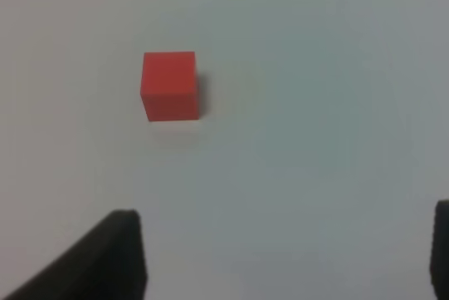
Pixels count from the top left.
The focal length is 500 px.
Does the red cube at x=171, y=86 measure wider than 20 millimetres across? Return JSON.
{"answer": true}
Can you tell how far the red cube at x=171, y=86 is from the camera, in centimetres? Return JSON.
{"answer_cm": 38.1}
